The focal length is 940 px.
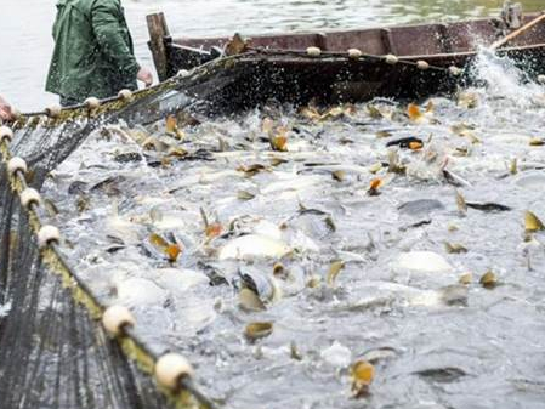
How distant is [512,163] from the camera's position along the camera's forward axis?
9.47 m

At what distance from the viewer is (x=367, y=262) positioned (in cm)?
709

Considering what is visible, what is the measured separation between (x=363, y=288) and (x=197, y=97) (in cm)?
396

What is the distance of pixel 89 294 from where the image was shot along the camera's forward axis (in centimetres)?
375

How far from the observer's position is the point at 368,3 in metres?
29.2

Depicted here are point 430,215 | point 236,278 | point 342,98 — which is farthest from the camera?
point 342,98

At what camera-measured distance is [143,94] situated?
27.0 feet

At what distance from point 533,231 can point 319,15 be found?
63.2 feet

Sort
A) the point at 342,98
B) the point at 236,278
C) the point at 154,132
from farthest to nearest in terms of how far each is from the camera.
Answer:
1. the point at 342,98
2. the point at 154,132
3. the point at 236,278

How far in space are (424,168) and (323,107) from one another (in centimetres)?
299

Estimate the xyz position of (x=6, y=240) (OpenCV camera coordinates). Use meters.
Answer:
(-1.45, 0.20, 5.15)

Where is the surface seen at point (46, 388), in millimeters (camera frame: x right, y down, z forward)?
(-958, 782, 4027)

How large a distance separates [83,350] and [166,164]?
5846mm

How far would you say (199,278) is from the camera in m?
6.67

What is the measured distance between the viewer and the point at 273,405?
16.9ft

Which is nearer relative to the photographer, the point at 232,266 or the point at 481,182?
the point at 232,266

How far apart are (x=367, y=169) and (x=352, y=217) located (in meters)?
1.37

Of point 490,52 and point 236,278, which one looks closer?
point 236,278

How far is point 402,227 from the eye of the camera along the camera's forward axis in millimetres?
7864

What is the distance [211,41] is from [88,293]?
936 cm

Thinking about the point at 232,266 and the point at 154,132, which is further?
the point at 154,132

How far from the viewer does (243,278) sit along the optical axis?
6.52 m

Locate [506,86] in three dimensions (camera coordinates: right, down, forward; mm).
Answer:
(3280, -1648, 13045)
